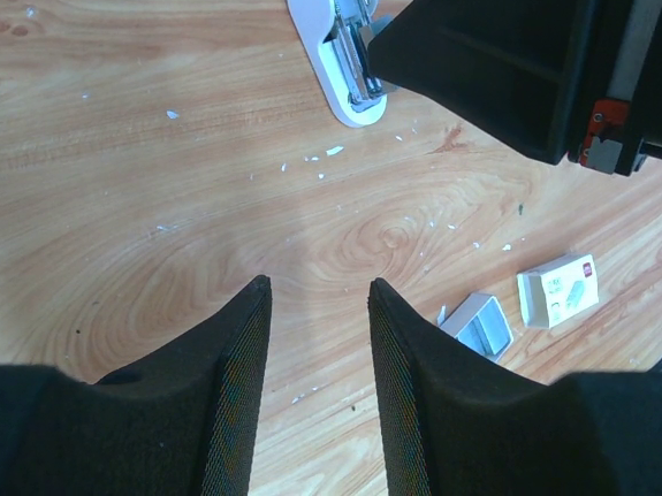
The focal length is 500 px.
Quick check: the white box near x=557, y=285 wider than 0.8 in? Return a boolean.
true
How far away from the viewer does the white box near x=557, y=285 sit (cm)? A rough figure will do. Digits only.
28
